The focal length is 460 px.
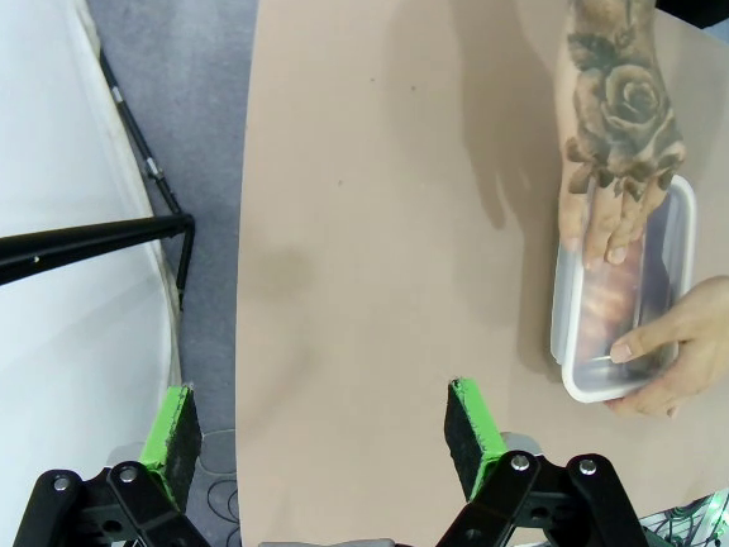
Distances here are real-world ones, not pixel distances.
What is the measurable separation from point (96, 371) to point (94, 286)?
170 mm

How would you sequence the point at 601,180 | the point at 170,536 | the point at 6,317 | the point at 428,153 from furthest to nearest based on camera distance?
1. the point at 6,317
2. the point at 428,153
3. the point at 601,180
4. the point at 170,536

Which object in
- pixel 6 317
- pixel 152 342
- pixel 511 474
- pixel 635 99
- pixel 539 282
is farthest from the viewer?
pixel 152 342

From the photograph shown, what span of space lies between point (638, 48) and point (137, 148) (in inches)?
45.40

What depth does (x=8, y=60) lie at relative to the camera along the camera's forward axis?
0.64m

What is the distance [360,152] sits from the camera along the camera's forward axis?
0.35 metres

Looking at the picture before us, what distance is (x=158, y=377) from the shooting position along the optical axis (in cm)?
100.6

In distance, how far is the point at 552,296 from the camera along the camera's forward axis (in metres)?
0.39

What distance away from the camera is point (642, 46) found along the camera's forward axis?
0.732ft

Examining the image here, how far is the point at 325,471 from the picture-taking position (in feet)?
1.30

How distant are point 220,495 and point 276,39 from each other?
1.28 m

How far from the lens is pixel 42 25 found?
0.78 meters

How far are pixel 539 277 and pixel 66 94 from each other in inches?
41.42

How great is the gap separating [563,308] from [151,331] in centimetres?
94.8

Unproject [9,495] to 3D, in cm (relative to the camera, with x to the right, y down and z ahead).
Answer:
(-50.3, 32.0, 45.8)

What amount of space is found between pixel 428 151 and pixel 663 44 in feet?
0.95

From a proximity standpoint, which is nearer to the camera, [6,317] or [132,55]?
[6,317]

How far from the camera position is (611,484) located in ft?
0.30

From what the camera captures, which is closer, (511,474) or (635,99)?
(511,474)

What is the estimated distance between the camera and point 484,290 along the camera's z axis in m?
0.38

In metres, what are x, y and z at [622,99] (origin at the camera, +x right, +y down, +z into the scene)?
(0.160, -0.107, 0.239)

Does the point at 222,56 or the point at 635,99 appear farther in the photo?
the point at 222,56

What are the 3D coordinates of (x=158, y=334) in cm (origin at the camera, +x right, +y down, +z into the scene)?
(-50.5, 15.2, 104.7)
